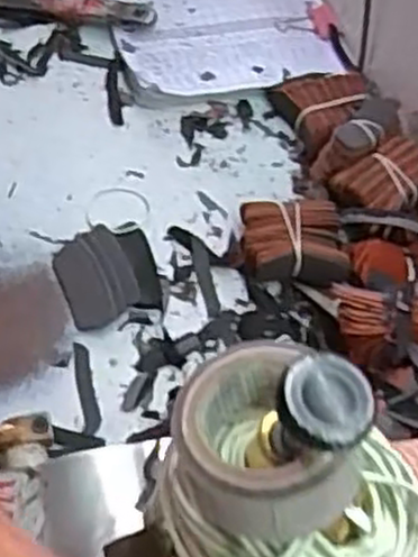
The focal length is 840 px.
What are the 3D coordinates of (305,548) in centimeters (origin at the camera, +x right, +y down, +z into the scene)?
(2.4, 6.8, 22.4)

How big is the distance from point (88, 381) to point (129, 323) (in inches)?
2.10

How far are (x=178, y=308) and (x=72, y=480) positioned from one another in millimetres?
231

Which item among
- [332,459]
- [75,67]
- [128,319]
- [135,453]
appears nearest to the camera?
[332,459]

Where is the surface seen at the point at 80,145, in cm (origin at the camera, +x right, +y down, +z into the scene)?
(-10.5, -10.9, 67.8)

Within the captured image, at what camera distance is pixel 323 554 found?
22.8 cm

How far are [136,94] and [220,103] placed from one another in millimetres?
74

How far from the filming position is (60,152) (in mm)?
673

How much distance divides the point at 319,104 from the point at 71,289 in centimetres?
26.4

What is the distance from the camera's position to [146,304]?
0.613 metres

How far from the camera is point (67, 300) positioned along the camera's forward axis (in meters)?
0.604

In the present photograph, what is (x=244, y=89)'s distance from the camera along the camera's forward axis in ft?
2.384

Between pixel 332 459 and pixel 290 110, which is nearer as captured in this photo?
pixel 332 459

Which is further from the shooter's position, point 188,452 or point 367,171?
point 367,171

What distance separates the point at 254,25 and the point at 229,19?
0.077 feet

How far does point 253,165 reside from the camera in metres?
0.700

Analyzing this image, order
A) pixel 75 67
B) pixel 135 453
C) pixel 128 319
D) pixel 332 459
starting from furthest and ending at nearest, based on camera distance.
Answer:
pixel 75 67 → pixel 128 319 → pixel 135 453 → pixel 332 459

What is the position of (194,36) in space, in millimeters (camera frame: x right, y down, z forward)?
(-12, -219, 745)

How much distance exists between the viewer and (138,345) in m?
0.604

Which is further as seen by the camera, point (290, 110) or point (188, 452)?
point (290, 110)

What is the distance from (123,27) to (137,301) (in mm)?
267

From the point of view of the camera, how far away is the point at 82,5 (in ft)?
2.389

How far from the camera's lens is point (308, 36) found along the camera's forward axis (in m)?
0.763
